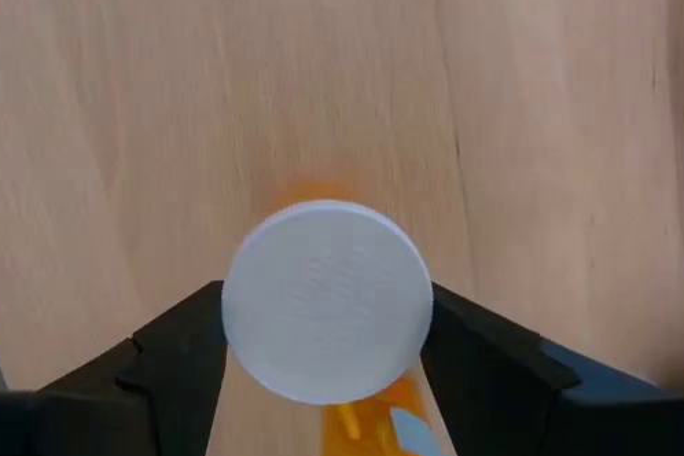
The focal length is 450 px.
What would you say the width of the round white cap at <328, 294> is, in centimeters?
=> 4.3 cm.
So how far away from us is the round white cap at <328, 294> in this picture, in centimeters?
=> 9.1 cm.
